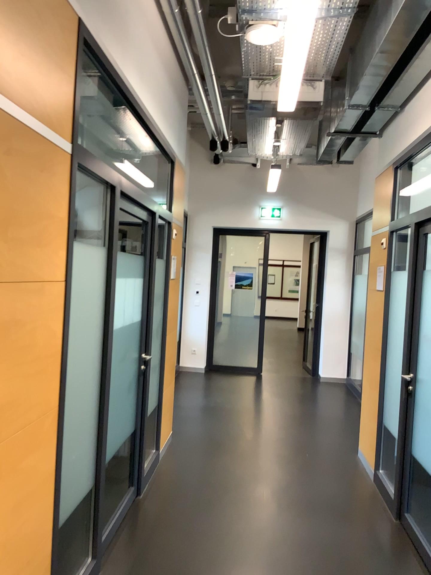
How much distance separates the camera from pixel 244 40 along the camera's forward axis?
305 centimetres

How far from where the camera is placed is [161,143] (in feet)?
11.7

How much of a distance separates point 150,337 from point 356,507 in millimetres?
2023

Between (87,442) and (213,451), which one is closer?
(87,442)

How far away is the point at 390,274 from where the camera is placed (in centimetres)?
385

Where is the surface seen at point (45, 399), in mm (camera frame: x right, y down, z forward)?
(-627, 438, 1769)

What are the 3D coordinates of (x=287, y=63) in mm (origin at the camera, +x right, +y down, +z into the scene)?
(411, -1234, 2707)

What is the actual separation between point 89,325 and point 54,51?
1.21m

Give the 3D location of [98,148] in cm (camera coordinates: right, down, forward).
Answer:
(-106, -122, 439)

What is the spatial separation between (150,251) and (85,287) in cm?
171

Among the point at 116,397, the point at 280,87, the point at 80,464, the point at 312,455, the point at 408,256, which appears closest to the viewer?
the point at 80,464

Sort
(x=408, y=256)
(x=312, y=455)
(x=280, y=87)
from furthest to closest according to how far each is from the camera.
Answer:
1. (x=312, y=455)
2. (x=408, y=256)
3. (x=280, y=87)

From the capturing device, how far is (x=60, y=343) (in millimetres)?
1872

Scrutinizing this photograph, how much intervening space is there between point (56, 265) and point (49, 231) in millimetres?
147

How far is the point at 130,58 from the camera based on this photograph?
105 inches

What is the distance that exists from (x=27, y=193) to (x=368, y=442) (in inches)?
142

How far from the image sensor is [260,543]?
2.93 metres

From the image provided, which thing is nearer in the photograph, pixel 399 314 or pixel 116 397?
pixel 399 314

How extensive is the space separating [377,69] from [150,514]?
3292 millimetres

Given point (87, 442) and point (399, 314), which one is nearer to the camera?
point (87, 442)

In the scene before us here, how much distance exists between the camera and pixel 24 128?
152 cm

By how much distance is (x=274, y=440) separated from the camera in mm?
4688

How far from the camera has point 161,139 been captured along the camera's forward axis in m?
3.50
